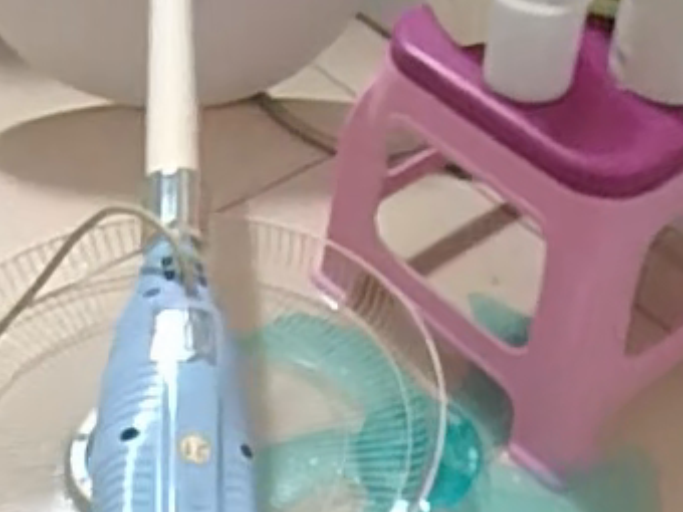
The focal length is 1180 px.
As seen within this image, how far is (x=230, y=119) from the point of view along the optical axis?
1226 mm

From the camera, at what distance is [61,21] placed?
1.264 meters

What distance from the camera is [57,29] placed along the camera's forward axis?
127.3cm

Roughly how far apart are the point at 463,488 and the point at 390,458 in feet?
0.189

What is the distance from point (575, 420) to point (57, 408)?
0.409 m

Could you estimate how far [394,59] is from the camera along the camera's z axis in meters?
0.854

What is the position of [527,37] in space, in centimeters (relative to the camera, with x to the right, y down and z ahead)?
(12.1, -14.2, 76.3)

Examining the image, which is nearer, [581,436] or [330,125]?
[581,436]

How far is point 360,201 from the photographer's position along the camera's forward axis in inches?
38.04

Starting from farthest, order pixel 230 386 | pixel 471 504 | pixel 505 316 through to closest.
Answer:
pixel 505 316 → pixel 471 504 → pixel 230 386

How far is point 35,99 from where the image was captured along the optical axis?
120.1 cm

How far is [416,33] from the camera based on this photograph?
85.8cm

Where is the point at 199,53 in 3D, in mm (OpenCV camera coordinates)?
(-144, -206, 1198)

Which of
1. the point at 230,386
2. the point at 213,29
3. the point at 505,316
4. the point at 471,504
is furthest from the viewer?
the point at 213,29

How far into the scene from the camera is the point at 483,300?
3.348 ft

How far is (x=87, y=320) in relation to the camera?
1009mm

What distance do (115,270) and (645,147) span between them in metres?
0.479

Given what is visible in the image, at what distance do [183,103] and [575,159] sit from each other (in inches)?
19.83

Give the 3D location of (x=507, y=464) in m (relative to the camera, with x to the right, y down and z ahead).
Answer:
(0.126, 0.159, 0.901)

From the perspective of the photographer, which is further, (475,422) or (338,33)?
(338,33)

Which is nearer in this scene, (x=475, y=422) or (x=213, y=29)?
(x=475, y=422)

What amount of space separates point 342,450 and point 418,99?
0.271m

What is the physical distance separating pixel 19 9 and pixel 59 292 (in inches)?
15.75
